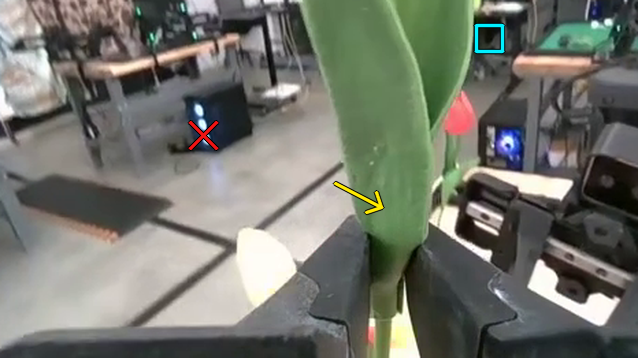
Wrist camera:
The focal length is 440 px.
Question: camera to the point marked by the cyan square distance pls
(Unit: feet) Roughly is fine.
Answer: 15 feet

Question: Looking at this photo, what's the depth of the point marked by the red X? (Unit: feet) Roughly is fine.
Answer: 12 feet

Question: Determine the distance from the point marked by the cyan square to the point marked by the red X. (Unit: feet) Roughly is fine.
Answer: 10 feet

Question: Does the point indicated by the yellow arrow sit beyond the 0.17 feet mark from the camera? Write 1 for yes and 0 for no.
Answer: 1

